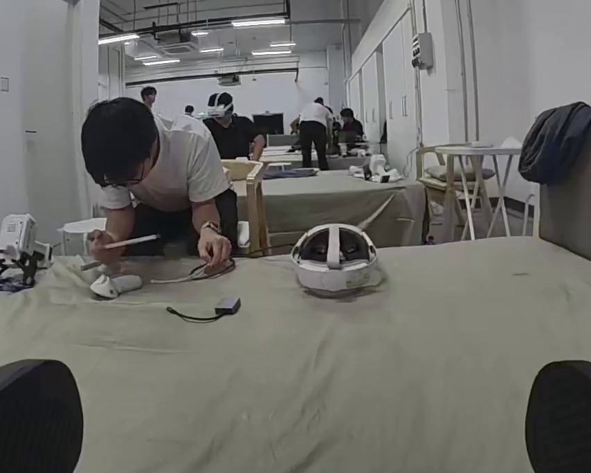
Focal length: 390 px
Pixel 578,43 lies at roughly 2.15 metres from the camera.
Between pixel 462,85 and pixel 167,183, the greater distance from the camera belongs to pixel 462,85.
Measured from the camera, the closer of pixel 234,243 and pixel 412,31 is pixel 234,243.
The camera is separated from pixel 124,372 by 0.56 metres.
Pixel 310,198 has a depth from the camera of 2.15 metres.
